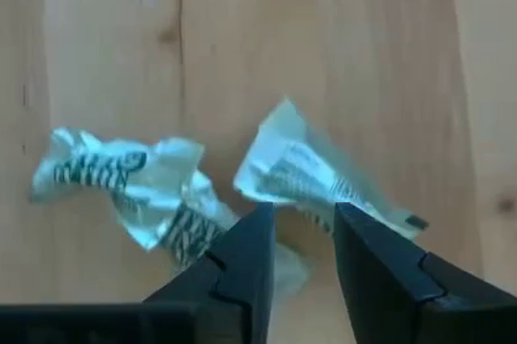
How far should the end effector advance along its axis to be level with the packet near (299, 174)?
The remaining forward travel before the fingers are even with the packet near (299, 174) is 16 mm.
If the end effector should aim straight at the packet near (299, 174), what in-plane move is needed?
Lining up the fingers on the packet near (299, 174) means moving them 4 mm to the left and 8 mm up.
